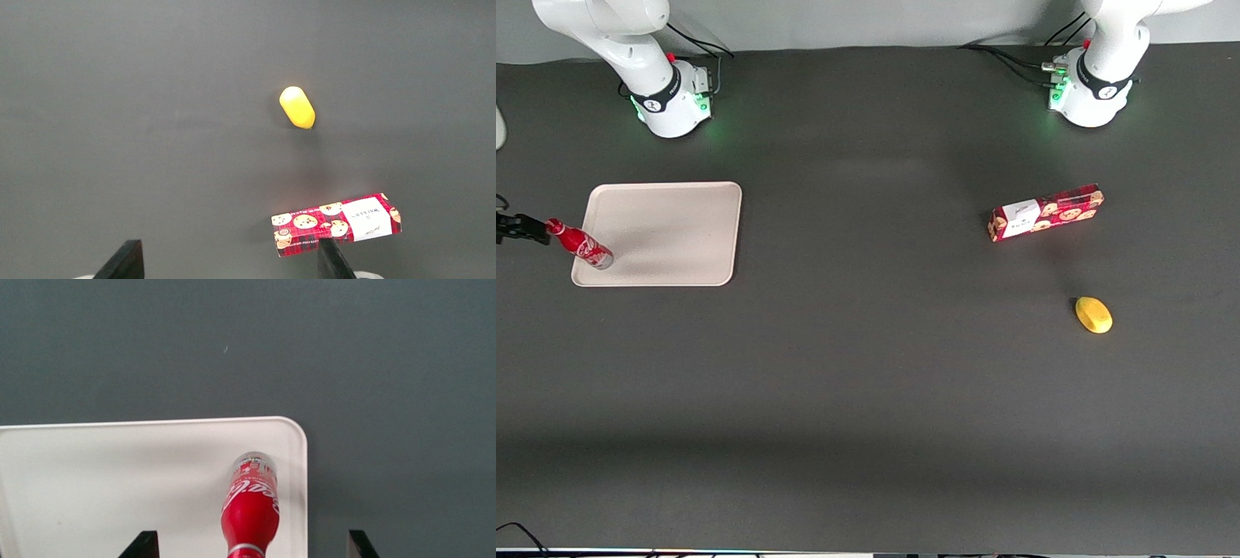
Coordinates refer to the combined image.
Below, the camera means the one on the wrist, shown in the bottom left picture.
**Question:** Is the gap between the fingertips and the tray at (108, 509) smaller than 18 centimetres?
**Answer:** no

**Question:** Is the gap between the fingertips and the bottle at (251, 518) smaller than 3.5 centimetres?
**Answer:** no

